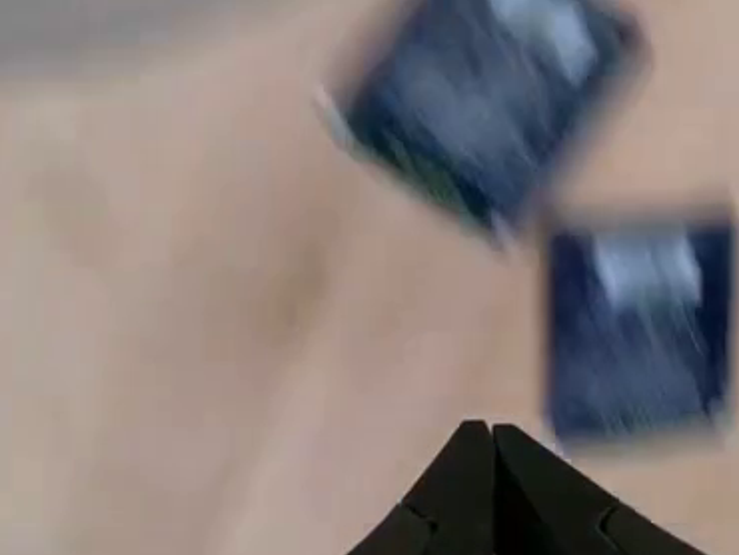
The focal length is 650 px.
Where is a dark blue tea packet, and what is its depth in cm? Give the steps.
Location: (642, 276)
Opposite edges: (640, 226), (640, 434)
Size in the image = 434 - 226 = 208 px
Actual size ~ 6.8 cm
Distance = focal length * actual size / size in the image = 650 * 6.8 / 208 = 21.2 cm
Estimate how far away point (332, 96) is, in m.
0.180
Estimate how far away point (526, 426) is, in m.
0.212
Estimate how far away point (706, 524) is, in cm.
23.2
